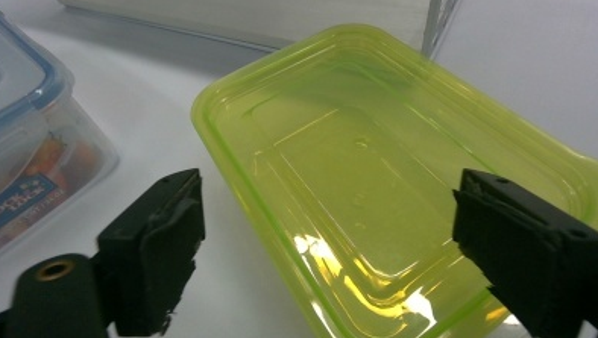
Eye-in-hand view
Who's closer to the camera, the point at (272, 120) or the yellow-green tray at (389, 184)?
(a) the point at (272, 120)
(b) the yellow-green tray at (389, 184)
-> b
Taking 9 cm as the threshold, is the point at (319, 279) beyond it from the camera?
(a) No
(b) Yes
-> b
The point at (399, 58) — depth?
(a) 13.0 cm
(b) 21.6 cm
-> b
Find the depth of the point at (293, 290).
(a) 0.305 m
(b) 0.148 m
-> b
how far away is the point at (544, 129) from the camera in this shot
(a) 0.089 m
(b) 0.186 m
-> b
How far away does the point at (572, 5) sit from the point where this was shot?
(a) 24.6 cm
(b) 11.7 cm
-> a
